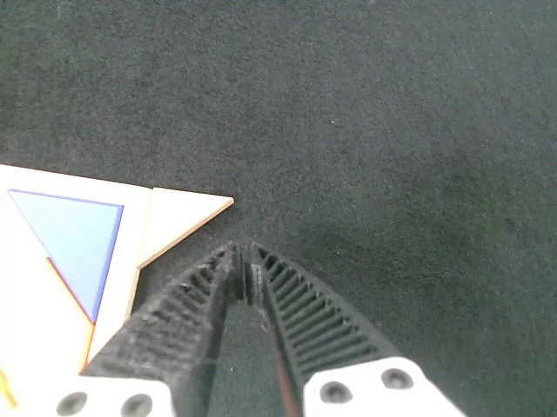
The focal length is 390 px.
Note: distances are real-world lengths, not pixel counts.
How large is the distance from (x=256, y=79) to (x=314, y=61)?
0.033 metres

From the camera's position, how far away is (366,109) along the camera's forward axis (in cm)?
20.4

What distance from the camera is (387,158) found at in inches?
7.79

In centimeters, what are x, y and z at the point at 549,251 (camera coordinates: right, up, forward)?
(13.5, -2.4, 19.3)

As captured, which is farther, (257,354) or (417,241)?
(417,241)

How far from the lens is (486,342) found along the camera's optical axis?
178 mm

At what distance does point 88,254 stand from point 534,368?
20.1cm

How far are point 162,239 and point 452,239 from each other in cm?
13.5

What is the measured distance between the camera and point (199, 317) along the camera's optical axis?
9.6 cm

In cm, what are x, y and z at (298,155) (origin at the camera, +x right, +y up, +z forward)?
(1.3, 2.3, 19.3)

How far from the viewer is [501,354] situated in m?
0.178

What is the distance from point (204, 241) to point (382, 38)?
147 mm

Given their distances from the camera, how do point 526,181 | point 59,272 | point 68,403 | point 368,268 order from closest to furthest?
1. point 68,403
2. point 59,272
3. point 368,268
4. point 526,181

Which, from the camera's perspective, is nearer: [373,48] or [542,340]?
[542,340]

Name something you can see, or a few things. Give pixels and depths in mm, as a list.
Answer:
- wood triangle [178,221]: 170 mm

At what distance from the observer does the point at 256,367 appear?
164 mm

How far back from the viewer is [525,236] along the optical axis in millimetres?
194

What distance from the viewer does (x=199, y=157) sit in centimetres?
18.6
